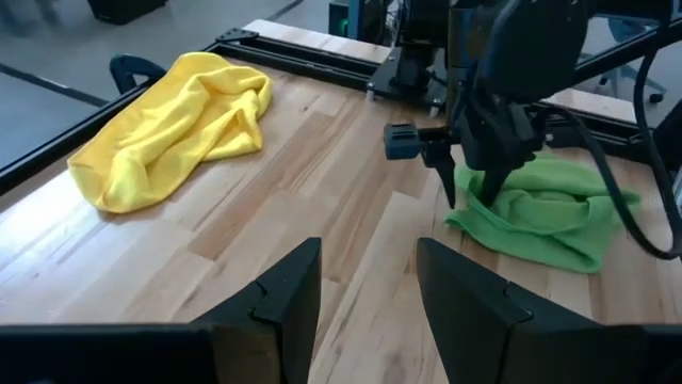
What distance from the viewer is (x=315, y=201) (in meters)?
0.420

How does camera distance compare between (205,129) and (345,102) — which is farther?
(345,102)

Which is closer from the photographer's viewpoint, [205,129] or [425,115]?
[205,129]

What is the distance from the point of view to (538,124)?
0.999 ft

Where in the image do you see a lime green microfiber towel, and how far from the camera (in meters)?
(544, 214), 0.375 meters

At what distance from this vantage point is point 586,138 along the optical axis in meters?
0.281

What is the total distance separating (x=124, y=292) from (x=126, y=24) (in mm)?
3462

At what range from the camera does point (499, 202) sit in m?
0.379

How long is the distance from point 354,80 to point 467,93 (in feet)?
1.102

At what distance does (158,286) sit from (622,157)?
0.631 m

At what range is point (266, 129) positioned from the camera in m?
0.513

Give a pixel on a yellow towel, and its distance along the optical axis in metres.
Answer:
(172,132), 0.445 metres

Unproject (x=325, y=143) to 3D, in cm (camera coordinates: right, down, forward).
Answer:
(-2.6, -7.4, 49.8)

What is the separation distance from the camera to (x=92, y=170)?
395mm

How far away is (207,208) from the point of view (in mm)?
403

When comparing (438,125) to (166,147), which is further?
(438,125)

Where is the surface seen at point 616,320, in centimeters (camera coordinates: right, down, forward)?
(26.3, 12.1, 32.8)

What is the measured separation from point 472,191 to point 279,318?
0.368m

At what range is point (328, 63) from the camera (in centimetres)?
64.5
